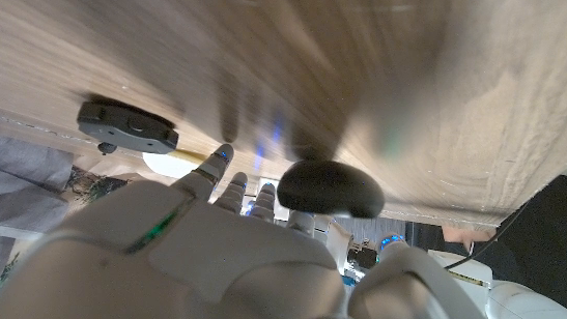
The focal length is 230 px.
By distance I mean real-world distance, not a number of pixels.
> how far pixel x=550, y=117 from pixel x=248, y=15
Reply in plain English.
The distance is about 0.113 meters.
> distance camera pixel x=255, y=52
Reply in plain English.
Around 0.080 meters.
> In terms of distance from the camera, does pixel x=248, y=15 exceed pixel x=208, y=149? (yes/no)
no
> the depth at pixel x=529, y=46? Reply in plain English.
Somewhere near 0.060 meters.
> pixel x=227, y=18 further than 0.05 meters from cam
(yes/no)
yes
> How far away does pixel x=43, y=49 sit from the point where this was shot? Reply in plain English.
About 0.102 meters from the camera.
